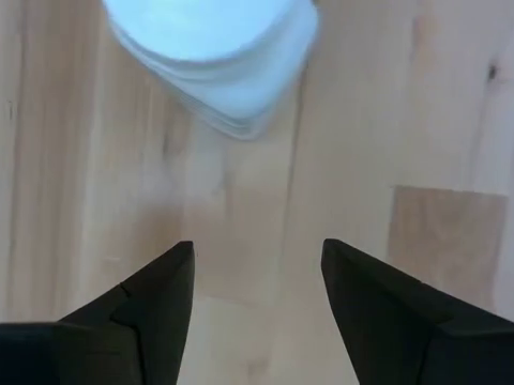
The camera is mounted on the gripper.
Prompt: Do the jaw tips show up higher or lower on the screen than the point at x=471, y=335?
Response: The jaw tips are higher in the photo.

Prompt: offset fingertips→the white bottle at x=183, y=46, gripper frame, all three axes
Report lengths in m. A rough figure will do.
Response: Go 0.02 meters left, 0.06 meters up and 0.02 meters forward.

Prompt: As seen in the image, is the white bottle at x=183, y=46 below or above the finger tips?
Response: The white bottle at x=183, y=46 appears above the finger tips in the image.

